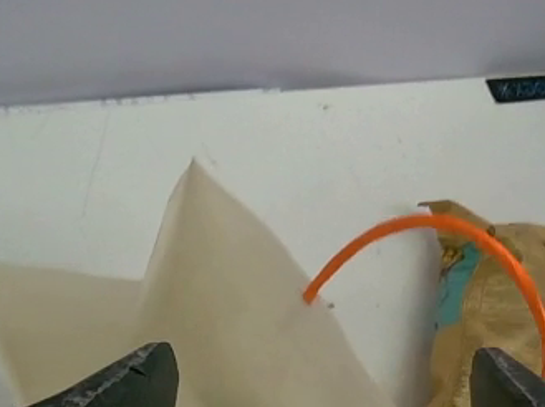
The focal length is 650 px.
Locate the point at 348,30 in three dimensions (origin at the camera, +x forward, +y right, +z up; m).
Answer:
(0.604, 0.070, 0.154)

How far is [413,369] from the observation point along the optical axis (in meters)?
0.54

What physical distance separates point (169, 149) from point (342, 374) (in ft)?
1.17

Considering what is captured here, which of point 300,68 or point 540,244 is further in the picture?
point 300,68

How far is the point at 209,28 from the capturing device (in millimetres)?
556

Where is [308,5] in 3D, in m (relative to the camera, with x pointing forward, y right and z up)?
(0.561, 0.032, 0.162)

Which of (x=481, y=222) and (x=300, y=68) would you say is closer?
(x=481, y=222)

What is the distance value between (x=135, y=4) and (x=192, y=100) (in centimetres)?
11.8

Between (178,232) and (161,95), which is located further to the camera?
(161,95)

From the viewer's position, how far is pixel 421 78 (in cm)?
70.6

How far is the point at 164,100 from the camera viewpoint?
1.988 ft

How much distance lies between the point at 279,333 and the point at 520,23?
1.702ft

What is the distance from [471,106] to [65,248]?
439mm

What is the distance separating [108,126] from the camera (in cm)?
57.8

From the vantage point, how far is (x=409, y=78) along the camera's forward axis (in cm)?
70.1

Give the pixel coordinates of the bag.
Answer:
[259, 364]

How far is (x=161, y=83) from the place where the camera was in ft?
1.98

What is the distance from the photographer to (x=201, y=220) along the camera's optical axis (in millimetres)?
273
